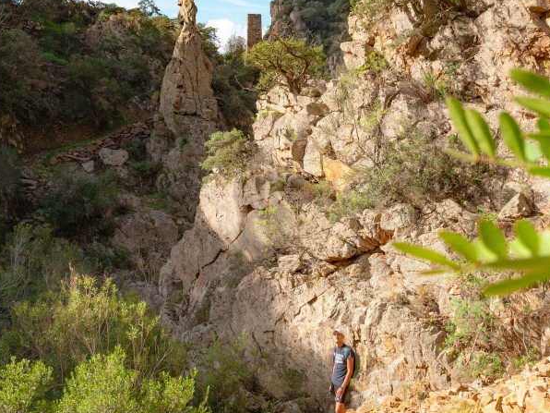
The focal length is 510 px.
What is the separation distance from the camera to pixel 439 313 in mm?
6790

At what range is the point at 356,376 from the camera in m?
6.96

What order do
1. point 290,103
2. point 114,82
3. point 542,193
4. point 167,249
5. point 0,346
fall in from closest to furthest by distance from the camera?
point 542,193
point 0,346
point 290,103
point 167,249
point 114,82

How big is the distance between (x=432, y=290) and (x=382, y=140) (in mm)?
2617

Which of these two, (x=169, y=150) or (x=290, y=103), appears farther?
(x=169, y=150)

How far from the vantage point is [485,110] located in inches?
313

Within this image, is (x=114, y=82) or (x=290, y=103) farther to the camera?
(x=114, y=82)

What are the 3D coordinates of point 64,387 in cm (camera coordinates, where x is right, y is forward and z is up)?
(-255, 665, -218)

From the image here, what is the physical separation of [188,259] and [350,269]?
4.64m

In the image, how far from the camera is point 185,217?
17.8m

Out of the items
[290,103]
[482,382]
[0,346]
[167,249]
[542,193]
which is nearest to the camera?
[482,382]

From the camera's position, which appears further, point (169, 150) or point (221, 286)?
point (169, 150)

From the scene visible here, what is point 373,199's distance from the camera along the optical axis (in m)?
7.94

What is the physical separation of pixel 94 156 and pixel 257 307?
43.3ft

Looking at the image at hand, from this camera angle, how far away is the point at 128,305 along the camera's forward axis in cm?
818

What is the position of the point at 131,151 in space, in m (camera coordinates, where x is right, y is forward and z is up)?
(-5.41, 19.73, 2.11)

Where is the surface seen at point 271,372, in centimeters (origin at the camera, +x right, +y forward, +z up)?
(-3, 801, -249)

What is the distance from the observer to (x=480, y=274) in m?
6.52

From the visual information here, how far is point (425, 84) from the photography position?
27.7 ft

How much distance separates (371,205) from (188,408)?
390cm

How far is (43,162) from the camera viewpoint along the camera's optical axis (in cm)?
1920

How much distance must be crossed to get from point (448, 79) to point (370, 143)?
169cm

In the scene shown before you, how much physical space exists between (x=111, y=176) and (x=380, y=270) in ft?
42.5
